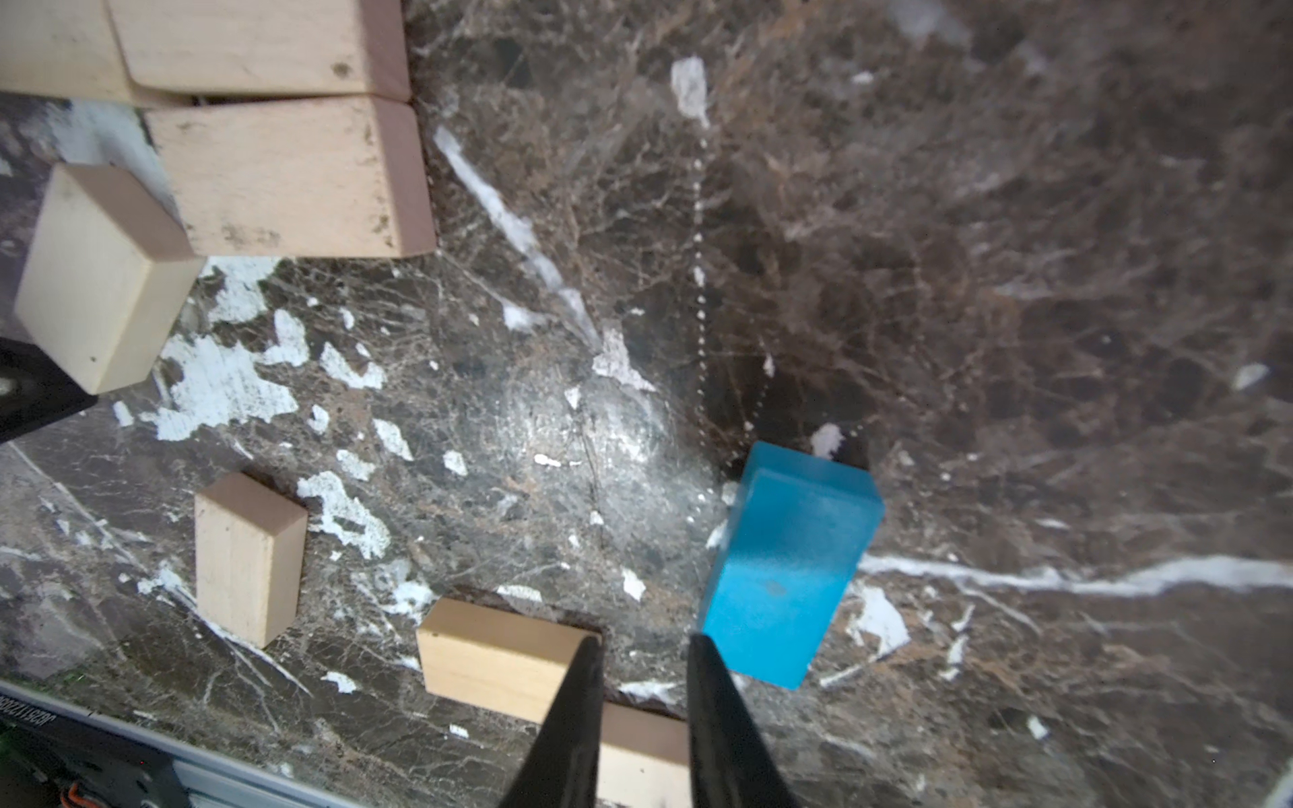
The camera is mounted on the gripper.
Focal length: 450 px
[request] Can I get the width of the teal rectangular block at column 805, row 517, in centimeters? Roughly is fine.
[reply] 3 centimeters
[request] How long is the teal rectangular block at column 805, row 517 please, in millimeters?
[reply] 61 millimeters
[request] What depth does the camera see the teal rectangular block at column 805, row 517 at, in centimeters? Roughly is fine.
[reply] 10 centimeters
